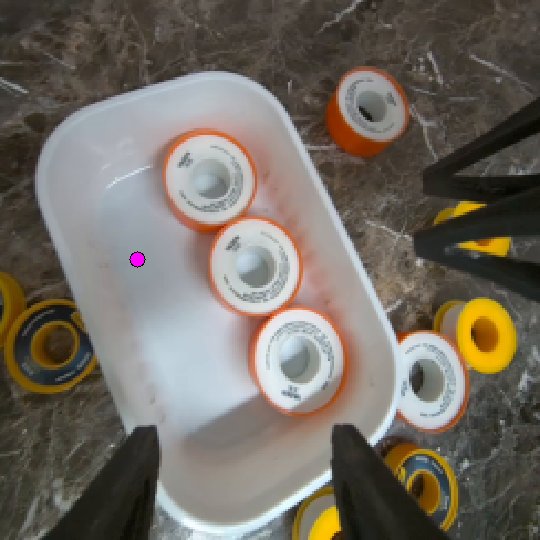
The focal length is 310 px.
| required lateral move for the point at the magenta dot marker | Left |
